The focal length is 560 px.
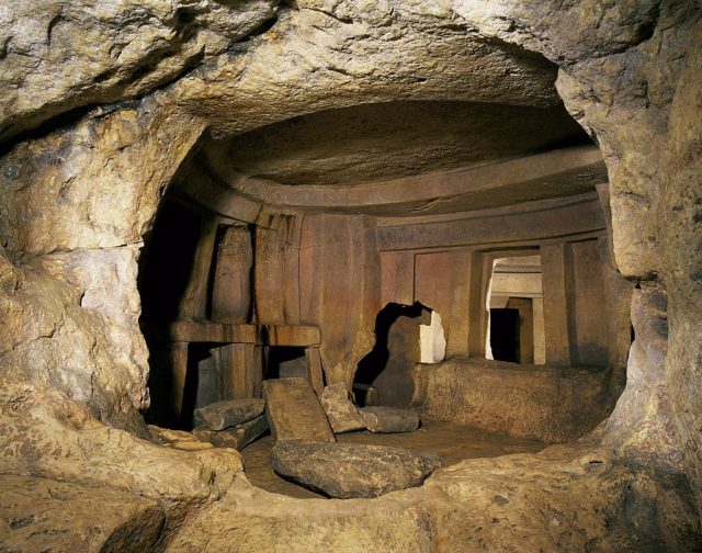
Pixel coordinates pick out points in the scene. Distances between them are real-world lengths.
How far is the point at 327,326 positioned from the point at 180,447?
291 centimetres

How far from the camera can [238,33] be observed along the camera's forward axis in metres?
2.24

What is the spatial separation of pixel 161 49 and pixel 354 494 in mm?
2249

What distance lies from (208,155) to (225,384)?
2031 mm

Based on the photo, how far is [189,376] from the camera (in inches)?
187

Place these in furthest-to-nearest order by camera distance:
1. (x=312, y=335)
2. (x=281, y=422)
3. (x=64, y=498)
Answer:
1. (x=312, y=335)
2. (x=281, y=422)
3. (x=64, y=498)

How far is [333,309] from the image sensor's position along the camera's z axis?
5.41m

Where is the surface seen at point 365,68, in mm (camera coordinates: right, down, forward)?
(64, -901, 2422)

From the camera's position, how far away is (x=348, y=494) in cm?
285

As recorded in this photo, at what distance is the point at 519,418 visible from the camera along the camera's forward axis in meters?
4.57

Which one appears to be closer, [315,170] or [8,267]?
[8,267]

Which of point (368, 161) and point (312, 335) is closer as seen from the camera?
point (368, 161)

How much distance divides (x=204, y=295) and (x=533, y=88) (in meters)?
3.22

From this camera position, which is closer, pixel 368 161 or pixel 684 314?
pixel 684 314

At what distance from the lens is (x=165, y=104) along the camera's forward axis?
104 inches

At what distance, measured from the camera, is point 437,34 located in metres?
2.19

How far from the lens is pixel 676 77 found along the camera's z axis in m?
1.91

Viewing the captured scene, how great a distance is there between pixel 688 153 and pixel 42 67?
233 cm

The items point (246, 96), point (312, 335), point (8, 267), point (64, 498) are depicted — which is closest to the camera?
point (64, 498)

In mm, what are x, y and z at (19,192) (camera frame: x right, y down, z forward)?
(-1474, -373, 2482)

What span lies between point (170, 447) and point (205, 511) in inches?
21.4

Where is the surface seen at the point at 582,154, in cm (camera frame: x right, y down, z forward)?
(158, -83, 381)

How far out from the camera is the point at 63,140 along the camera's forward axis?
2561mm
